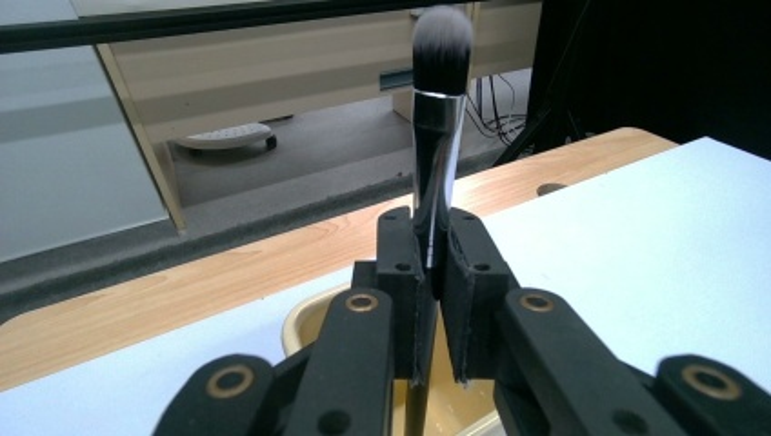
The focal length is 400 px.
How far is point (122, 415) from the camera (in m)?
0.240
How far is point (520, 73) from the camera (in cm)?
179.3
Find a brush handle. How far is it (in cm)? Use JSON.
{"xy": [437, 108], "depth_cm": 8.0}
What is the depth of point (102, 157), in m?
1.110
